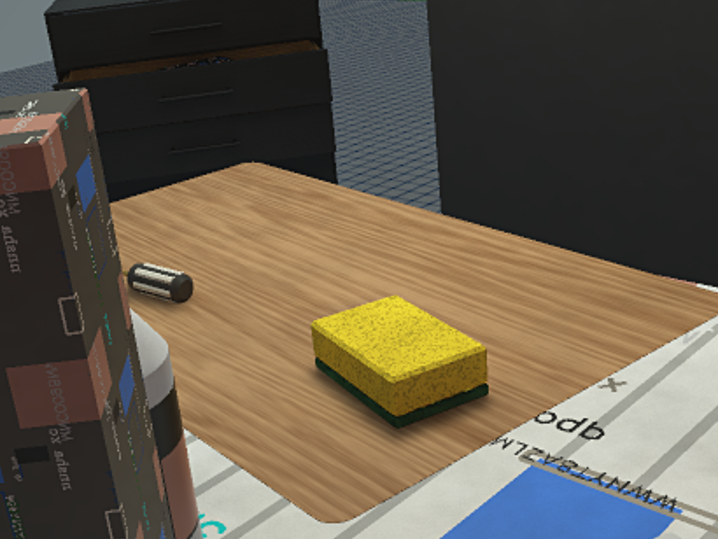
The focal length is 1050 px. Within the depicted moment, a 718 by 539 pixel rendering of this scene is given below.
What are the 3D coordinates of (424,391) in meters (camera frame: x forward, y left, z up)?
(0.512, -0.032, -0.059)

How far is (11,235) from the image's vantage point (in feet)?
0.846

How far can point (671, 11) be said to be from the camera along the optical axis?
93.2 centimetres

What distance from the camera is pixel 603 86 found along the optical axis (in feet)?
3.293

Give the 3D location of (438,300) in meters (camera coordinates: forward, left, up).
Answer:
(0.649, -0.049, -0.019)

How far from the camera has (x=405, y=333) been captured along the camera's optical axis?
1.788 feet

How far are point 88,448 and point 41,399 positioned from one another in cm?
1.9

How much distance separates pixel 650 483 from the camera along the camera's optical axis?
1.481 feet

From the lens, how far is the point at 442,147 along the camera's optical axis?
1.166m

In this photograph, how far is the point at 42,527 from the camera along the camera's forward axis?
0.950 ft

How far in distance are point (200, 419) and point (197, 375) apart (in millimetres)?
51

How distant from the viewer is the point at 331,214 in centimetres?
82.1

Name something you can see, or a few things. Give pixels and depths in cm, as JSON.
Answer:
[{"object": "sponge", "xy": [400, 359], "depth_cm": 51.8}, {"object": "screwdriver", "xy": [160, 282], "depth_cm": 67.9}]
